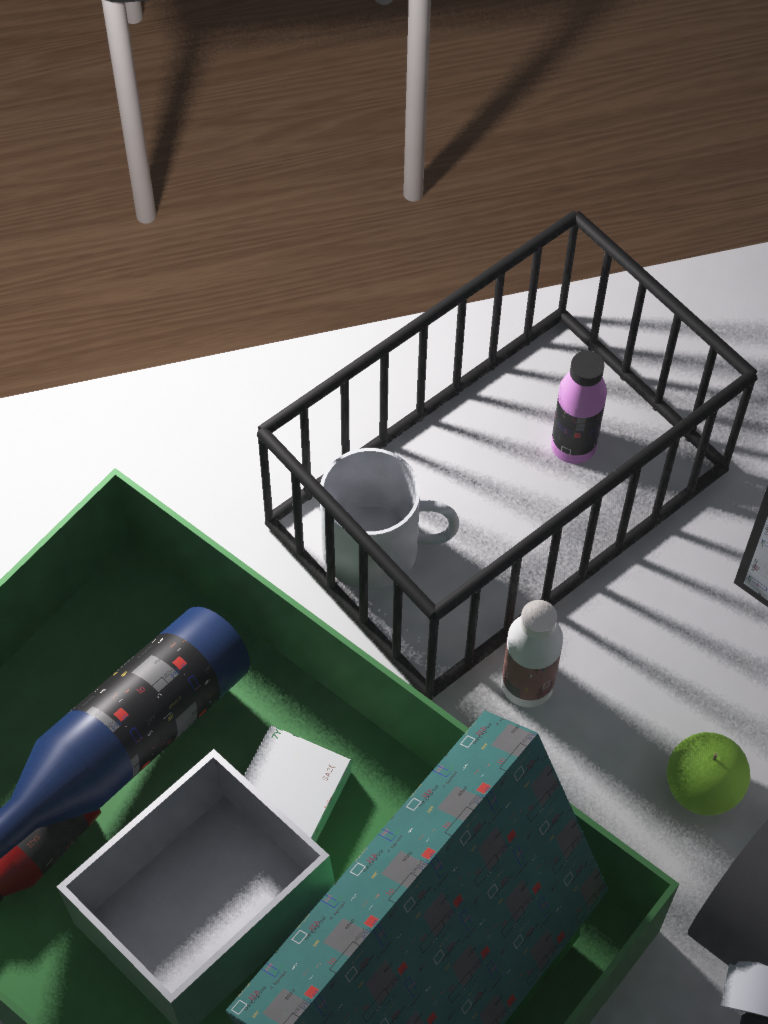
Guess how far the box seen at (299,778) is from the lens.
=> 167 centimetres
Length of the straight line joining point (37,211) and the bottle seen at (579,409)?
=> 124 centimetres
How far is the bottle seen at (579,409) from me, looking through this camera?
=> 178 centimetres
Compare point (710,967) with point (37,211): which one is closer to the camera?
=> point (710,967)
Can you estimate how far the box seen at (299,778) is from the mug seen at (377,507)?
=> 29 centimetres
